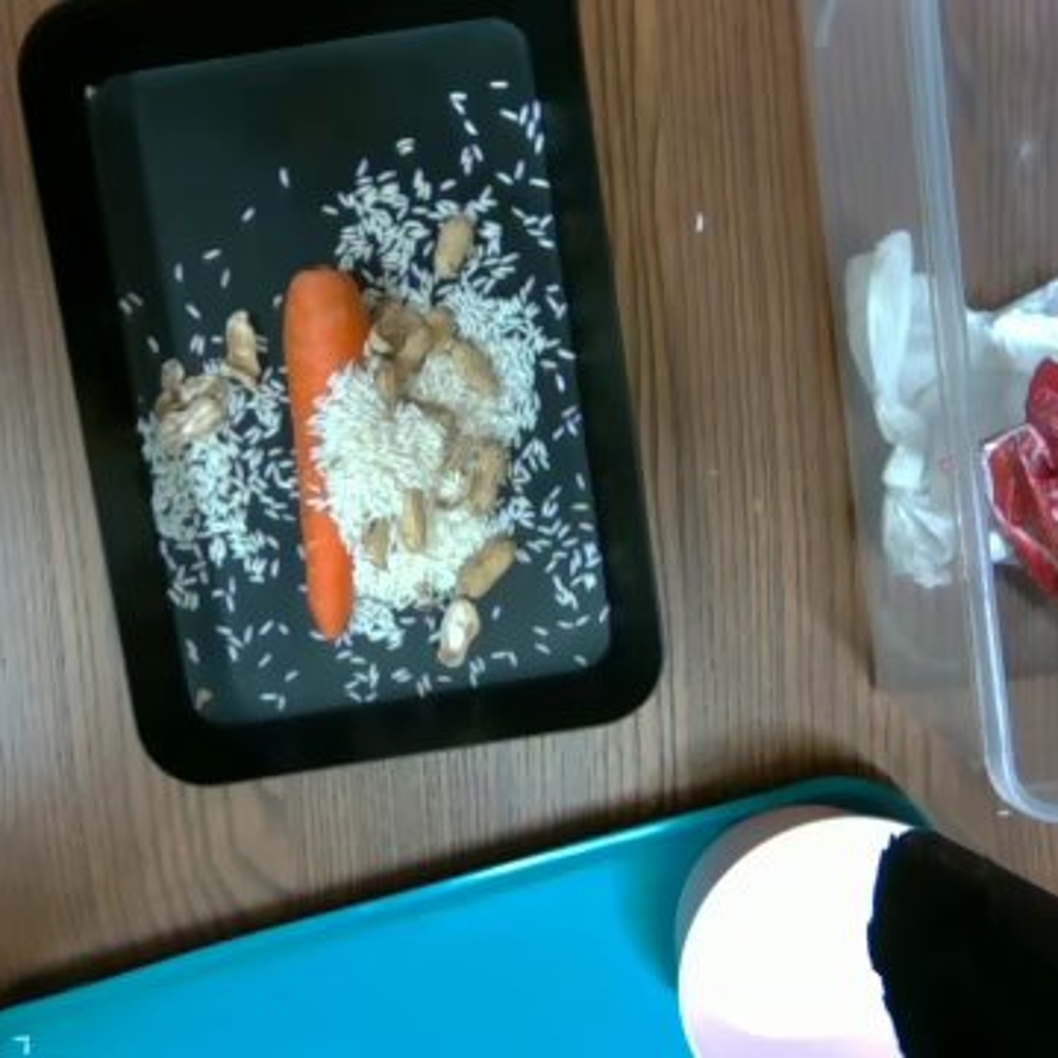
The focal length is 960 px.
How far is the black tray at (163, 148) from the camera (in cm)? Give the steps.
Physical span ≈ 20.4 cm
Edge pixels: (81, 402), (616, 325)
Apparent span = √((616 − 81)² + (402 − 325)²) = 541 px
Distance from the camera = focal length × physical span / apparent span = 960 × 20.4 / 541 = 36.2 cm
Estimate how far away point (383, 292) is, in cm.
35.1
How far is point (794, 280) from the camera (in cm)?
36.7
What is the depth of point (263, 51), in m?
0.35
